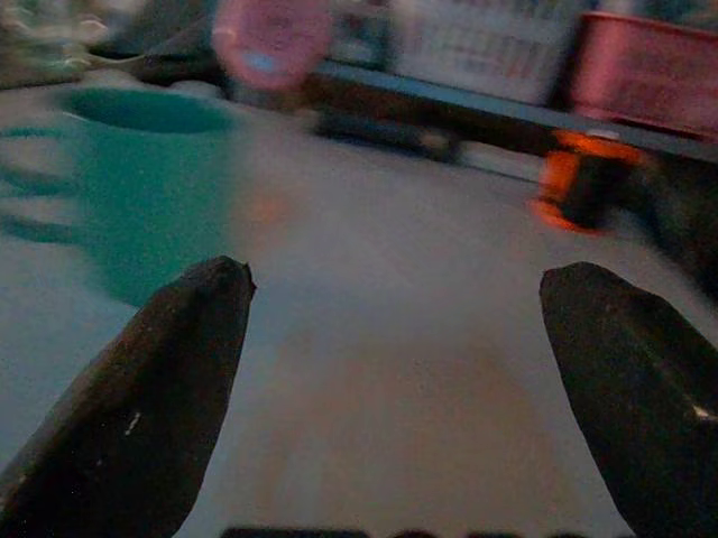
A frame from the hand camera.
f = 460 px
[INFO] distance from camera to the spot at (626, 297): 3.1 inches
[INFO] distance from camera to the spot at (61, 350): 7.9 inches
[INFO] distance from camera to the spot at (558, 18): 21.8 inches
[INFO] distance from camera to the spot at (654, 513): 2.6 inches
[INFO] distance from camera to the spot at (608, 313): 3.0 inches
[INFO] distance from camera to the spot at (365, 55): 24.8 inches
